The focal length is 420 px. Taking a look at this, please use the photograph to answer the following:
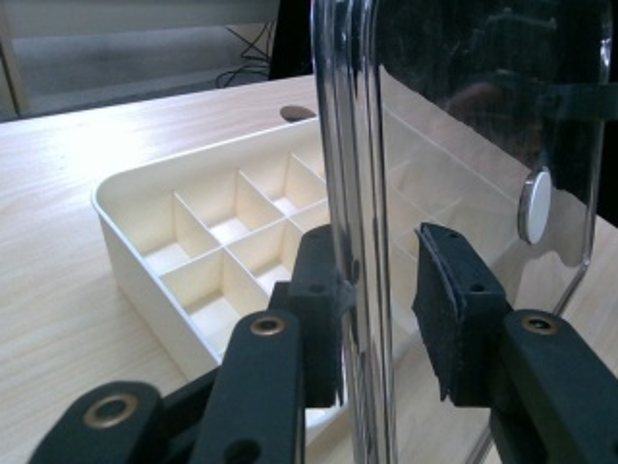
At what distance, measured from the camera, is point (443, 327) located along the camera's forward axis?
82 millimetres

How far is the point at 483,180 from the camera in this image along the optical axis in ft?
0.62

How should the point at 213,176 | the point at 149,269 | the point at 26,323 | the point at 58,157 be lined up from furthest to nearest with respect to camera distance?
the point at 58,157
the point at 213,176
the point at 26,323
the point at 149,269

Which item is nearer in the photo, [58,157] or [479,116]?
[479,116]

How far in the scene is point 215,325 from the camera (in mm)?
298

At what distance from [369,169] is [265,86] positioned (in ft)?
1.73

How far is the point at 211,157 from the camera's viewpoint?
1.048ft

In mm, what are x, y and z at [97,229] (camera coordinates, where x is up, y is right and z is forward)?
(2, -163, 336)

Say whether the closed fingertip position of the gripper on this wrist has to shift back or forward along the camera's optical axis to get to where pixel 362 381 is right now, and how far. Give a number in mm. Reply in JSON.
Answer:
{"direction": "back", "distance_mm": 26}

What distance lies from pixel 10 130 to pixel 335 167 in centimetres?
42.0

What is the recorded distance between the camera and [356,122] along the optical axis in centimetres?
7.4

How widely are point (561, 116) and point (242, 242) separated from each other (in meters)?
0.23

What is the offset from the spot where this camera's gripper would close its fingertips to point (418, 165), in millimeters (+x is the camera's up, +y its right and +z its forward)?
(30, 19, 26)

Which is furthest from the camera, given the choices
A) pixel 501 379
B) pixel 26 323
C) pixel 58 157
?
pixel 58 157

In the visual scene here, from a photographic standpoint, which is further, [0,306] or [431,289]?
[0,306]

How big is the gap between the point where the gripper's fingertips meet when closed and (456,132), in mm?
85

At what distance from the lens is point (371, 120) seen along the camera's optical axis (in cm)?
7.5

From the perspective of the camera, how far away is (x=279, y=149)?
0.37m

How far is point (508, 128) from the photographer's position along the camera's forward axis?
0.677ft

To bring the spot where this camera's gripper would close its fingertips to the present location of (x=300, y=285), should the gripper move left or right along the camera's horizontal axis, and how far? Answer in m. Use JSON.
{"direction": "left", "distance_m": 0.020}

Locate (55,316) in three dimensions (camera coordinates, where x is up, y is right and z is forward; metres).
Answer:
(-0.054, -0.162, 0.280)

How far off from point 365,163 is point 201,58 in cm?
197.1

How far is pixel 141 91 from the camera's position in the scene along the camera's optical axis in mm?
1664

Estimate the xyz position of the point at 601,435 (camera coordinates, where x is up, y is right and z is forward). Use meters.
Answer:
(-0.023, 0.034, 0.045)

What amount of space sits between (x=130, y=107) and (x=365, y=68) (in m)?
0.45

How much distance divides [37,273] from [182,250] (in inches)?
3.73
